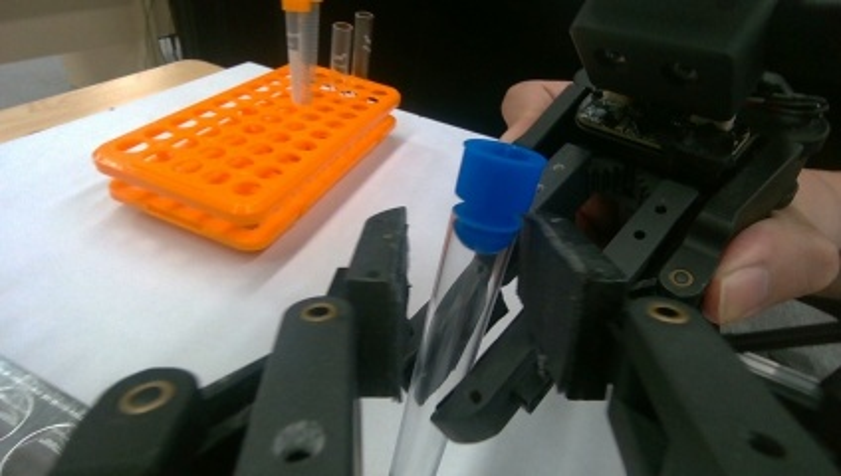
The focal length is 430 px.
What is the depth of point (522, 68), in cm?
97.4
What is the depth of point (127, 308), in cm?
24.2
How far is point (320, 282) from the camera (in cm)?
28.1
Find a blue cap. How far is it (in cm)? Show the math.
Location: (500, 171)
Endpoints: (480, 253), (508, 143)
Apparent size = sqrt((508 - 480)**2 + (253 - 143)**2) = 114 px
Real size ~ 2.3 cm
Depth = focal length * real size / apparent size = 430 * 2.3 / 114 = 8.7 cm
